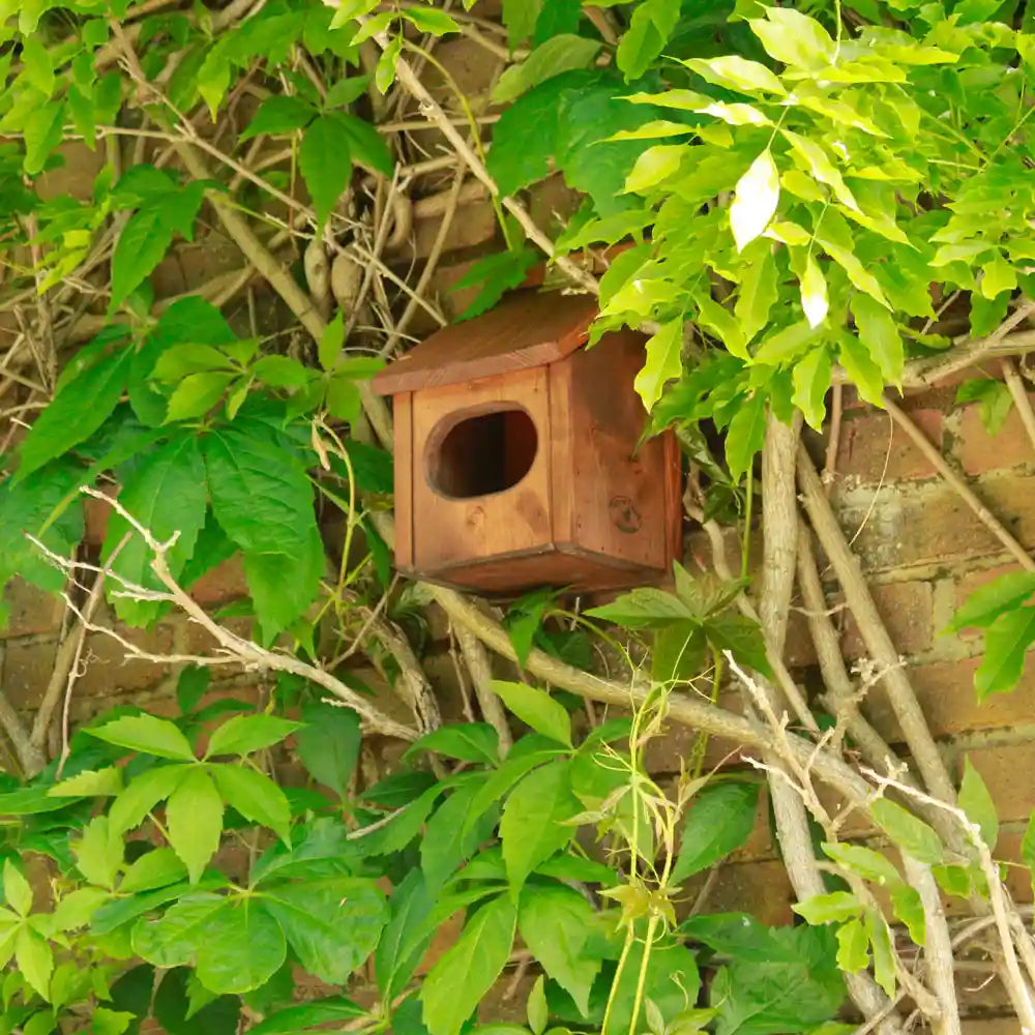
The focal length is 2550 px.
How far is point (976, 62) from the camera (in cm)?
203.8
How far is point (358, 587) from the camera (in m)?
2.665
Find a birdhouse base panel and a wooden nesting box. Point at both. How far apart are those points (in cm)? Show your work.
Birdhouse base panel: pixel (541, 572), depth ≈ 238.0 cm
Wooden nesting box: pixel (529, 454), depth ≈ 251.0 cm
Difference across the image ≈ 11.4 cm
Depth difference = 251.0 - 238.0 = 13.0 cm
Distance = √(difference across the image² + depth difference²) = √(11.4² + 13.0²) = 17.3 cm
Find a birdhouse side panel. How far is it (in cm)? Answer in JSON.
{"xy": [614, 456], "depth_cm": 235.1}
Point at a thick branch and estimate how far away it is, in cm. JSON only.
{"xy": [873, 629], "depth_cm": 240.1}
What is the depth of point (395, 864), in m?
2.492
